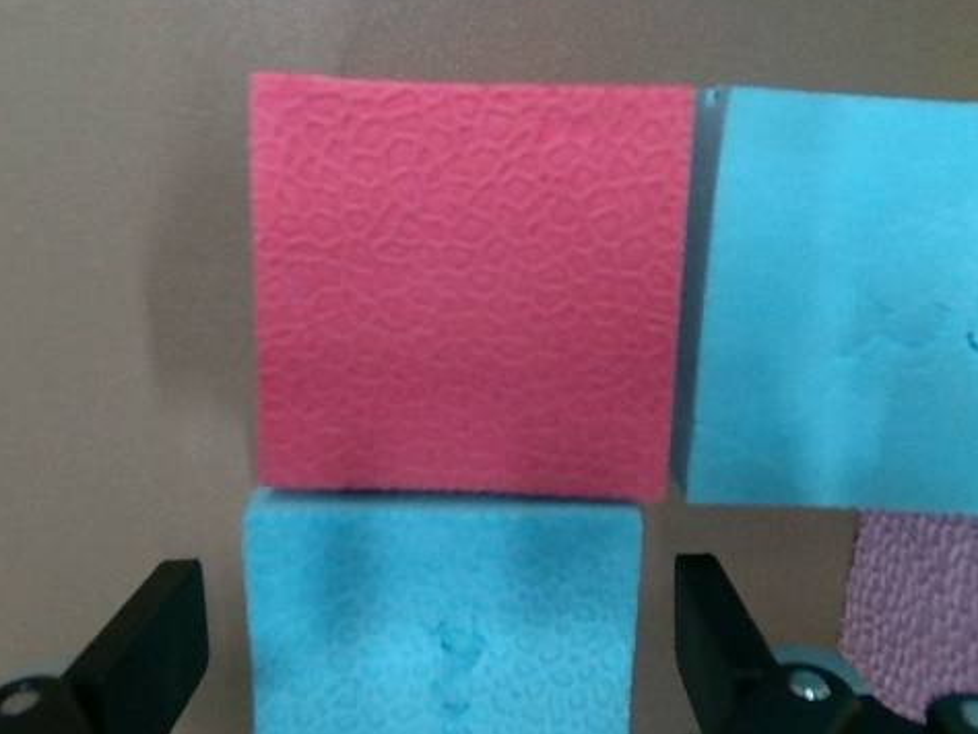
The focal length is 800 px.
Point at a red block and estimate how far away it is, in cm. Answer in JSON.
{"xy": [469, 246], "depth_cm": 10.8}
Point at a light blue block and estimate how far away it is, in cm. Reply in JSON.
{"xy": [904, 260], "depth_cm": 11.0}
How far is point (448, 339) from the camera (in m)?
0.111
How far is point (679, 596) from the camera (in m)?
0.142
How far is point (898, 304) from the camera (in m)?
0.111
